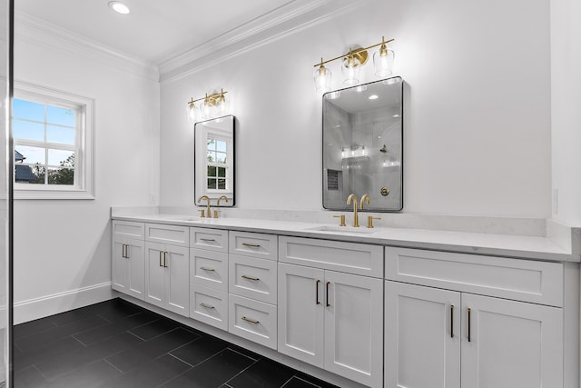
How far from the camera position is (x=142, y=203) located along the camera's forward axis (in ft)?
11.9

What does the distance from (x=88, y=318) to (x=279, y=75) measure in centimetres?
283

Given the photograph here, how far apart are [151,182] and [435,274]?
336 centimetres

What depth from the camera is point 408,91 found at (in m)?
2.08

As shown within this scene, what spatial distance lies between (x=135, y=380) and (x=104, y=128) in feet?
8.52

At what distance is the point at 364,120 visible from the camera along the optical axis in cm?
225

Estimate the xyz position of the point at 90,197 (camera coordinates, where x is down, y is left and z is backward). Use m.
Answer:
(0.04, 2.09, -3.14)

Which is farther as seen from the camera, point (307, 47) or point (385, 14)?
point (307, 47)

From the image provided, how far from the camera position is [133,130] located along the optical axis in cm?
357

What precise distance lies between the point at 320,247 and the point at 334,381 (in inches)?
31.2

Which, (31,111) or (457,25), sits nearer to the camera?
(457,25)

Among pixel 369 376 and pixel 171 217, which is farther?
pixel 171 217

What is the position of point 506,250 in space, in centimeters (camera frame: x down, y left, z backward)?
(24, -90, -126)

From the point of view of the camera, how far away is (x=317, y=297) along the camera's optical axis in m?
1.78

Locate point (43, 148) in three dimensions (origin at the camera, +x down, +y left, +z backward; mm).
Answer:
(-439, 2391, -2908)

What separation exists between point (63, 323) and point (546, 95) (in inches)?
156

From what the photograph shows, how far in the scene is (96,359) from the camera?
2.07 m

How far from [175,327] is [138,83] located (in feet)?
9.24

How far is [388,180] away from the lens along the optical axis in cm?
214

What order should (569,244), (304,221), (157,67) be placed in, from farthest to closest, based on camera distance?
1. (157,67)
2. (304,221)
3. (569,244)

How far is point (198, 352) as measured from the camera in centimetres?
215

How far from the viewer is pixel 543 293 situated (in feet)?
3.94

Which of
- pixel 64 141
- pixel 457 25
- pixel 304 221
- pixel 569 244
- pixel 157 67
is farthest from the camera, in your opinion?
pixel 157 67
